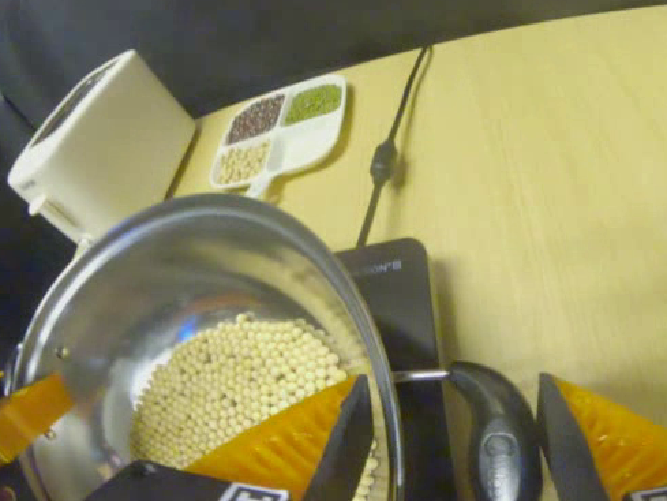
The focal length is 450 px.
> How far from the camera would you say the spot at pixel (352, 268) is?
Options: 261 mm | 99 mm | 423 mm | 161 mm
261 mm
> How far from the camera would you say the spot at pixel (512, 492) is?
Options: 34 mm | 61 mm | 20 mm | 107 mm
107 mm
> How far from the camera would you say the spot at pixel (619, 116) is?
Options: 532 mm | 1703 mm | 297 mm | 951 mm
297 mm
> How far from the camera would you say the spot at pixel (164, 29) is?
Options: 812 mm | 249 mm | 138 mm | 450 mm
450 mm
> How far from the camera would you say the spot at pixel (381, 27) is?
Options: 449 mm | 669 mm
449 mm
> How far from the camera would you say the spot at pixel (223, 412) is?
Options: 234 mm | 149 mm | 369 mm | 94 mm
234 mm
